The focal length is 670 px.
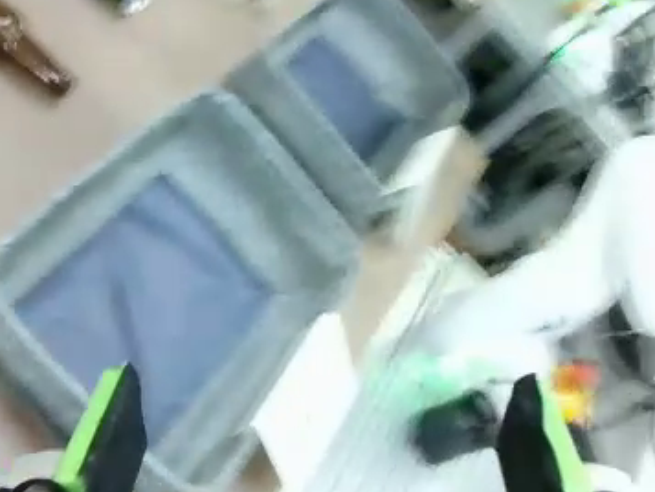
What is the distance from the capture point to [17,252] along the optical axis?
0.439 meters

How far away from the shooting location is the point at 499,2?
1108mm

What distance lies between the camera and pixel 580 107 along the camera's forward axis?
1.277m

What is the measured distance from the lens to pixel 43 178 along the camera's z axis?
0.535 meters

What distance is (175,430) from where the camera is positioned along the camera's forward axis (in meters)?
0.503

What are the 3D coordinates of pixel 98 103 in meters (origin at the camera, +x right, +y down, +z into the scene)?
(-0.227, -0.142, 0.626)

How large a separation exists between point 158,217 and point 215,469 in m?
0.239

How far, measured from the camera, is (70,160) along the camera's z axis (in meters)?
0.564

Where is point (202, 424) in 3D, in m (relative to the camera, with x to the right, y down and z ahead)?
(-0.099, 0.145, 0.518)

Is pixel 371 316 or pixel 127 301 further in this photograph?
pixel 371 316

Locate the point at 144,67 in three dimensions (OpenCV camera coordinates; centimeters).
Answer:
(-19.6, -19.4, 68.2)

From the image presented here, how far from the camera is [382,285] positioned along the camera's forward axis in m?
0.770

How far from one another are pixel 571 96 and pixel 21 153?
108.0cm

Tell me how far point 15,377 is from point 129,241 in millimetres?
196

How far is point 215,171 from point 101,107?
0.139m

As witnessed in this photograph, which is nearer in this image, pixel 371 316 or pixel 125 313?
pixel 125 313

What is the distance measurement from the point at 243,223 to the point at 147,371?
0.572 feet

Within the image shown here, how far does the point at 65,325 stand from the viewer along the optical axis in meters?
0.488

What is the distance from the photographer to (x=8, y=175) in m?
0.515

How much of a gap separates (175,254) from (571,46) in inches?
38.76
